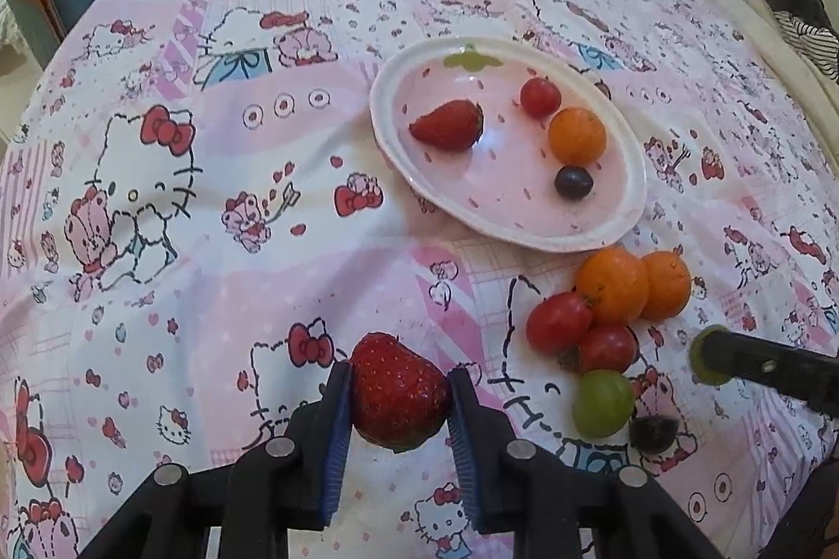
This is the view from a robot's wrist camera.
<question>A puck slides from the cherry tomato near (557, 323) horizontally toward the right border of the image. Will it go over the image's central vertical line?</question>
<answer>no</answer>
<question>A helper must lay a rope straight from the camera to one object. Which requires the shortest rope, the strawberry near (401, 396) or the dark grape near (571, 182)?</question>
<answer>the strawberry</answer>
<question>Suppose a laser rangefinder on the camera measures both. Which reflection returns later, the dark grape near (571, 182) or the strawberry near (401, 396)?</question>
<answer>the dark grape</answer>
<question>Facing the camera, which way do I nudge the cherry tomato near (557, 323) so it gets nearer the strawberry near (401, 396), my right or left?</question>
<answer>right</answer>
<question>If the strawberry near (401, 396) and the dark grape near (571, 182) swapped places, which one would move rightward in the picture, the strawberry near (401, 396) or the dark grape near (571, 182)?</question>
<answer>the strawberry</answer>
